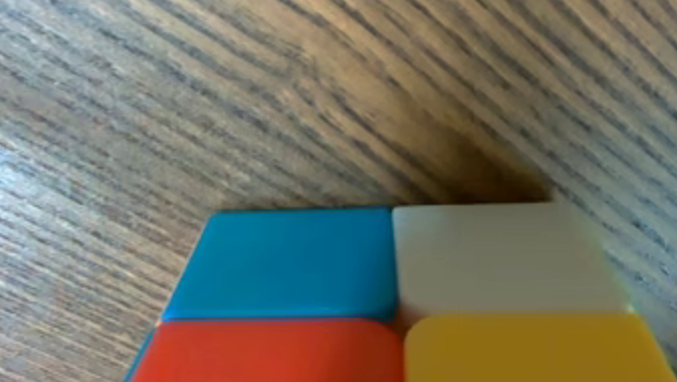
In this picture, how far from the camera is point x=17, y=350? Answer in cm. About 10.1cm from the camera.
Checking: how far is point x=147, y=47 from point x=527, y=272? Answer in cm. I'd say 5.3cm.
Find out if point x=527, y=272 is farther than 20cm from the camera No.
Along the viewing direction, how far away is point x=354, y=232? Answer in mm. Looks like 83mm.
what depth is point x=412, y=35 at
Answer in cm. It's about 8.0cm away.
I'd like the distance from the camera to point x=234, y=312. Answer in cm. About 7.1cm from the camera.
